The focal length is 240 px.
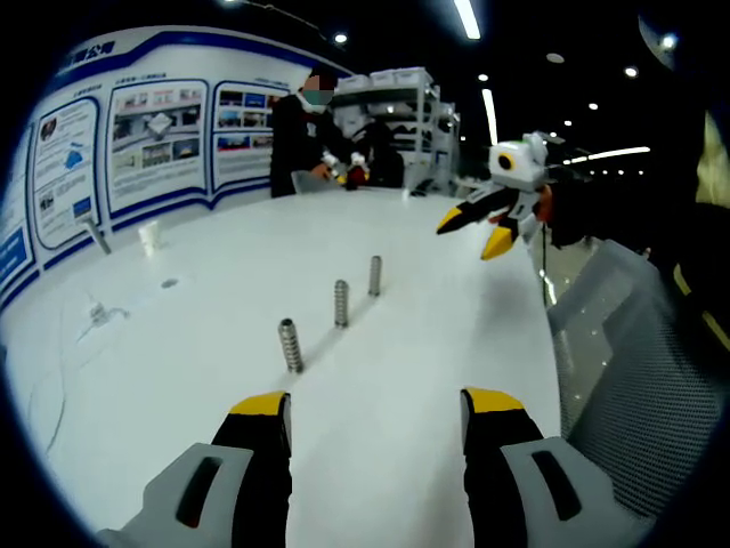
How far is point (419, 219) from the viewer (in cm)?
80.6

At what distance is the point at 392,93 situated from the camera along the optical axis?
1.955m

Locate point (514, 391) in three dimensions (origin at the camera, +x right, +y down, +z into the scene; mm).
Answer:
(143, 109, 191)

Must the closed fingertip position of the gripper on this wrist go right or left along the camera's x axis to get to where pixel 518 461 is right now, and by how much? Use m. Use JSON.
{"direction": "right", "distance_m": 0.041}

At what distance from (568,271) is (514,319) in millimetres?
2967

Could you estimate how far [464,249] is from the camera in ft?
1.818

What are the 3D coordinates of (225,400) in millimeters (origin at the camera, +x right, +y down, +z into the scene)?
(-130, 107, 169)

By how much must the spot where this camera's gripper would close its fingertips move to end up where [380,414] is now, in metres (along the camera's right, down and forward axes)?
(0.004, 0.051, 0.061)

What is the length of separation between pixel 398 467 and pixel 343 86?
3050mm

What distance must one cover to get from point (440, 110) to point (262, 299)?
3458 millimetres

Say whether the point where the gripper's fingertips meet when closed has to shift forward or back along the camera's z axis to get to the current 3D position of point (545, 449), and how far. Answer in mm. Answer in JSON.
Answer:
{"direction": "back", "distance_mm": 68}

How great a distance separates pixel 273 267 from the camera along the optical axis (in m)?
0.413

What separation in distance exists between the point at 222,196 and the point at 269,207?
141.9 cm

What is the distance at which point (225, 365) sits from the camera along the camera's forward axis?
0.673 ft

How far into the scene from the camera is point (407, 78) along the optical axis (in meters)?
1.764

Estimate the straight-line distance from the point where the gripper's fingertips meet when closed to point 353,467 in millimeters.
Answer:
77

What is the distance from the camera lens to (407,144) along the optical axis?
212.3cm

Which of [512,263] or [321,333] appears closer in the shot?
[321,333]

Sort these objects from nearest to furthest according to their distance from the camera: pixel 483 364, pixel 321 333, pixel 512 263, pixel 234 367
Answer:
pixel 234 367
pixel 483 364
pixel 321 333
pixel 512 263

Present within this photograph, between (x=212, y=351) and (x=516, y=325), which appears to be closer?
(x=212, y=351)

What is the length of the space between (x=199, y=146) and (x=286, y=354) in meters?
2.217

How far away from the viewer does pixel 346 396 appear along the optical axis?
0.192m

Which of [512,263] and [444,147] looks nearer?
[512,263]

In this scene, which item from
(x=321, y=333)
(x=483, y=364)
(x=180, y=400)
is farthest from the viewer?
(x=321, y=333)

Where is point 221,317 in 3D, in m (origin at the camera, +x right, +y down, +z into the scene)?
(-0.196, 0.049, 0.273)

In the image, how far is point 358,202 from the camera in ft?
3.456

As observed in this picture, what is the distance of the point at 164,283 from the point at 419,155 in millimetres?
2170
